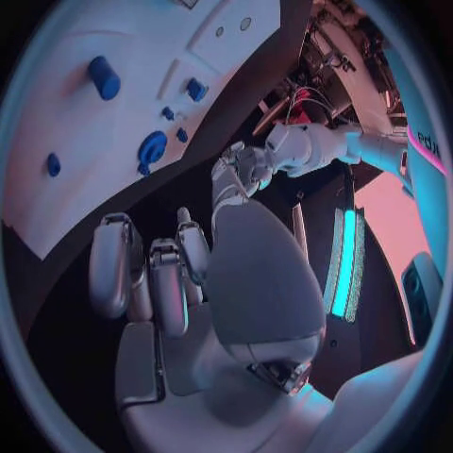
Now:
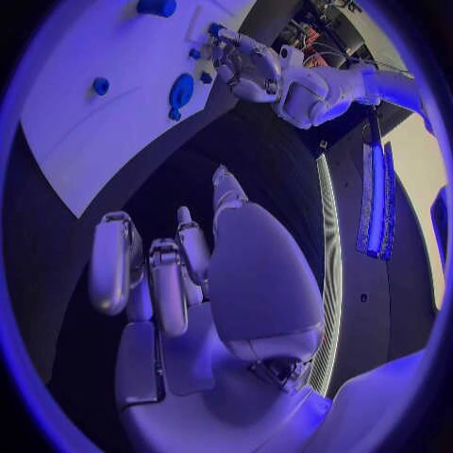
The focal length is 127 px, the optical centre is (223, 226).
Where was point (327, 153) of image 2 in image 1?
[302, 203]
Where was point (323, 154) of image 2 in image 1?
[299, 203]
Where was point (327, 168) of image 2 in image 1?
[302, 217]
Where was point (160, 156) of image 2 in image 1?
[130, 201]
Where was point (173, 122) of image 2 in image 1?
[142, 175]
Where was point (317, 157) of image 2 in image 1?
[293, 206]
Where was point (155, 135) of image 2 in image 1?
[122, 186]
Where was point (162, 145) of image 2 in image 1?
[132, 193]
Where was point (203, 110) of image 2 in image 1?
[180, 160]
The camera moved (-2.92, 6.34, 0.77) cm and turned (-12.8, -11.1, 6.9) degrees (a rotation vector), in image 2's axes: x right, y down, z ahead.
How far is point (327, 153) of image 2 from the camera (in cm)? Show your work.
Same point in image 1: (302, 203)
Lens distortion: too large to triangulate
Estimated depth ≈ 191.6 cm
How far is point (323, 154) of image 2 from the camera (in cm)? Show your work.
Same point in image 1: (299, 203)
Lens distortion: too large to triangulate
Estimated depth ≈ 197.5 cm
